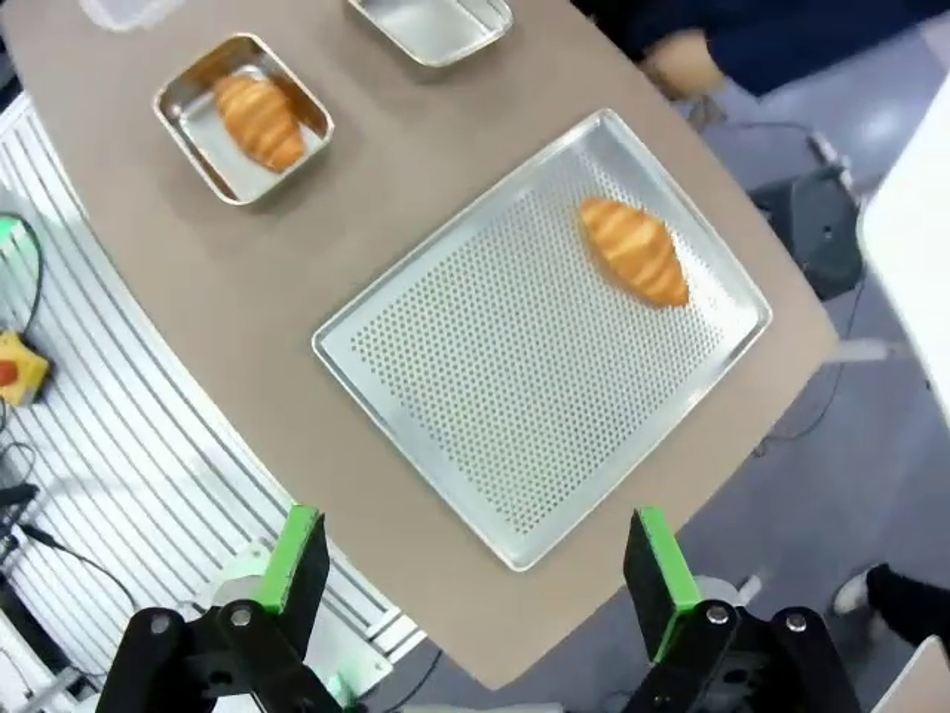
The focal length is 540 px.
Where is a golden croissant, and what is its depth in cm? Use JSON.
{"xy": [256, 112], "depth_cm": 45.0}
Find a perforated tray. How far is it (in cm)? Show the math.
Location: (515, 375)
Endpoints: (454, 219), (651, 449)
Span in pixels = sqrt((651 - 454)**2 + (449 - 219)**2) = 303 px
Physical span ~ 30.7 cm
Distance = focal length * physical span / span in pixels = 540 * 30.7 / 303 = 54.7 cm
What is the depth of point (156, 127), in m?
0.479
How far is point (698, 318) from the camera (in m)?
0.548
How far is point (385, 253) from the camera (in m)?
0.509
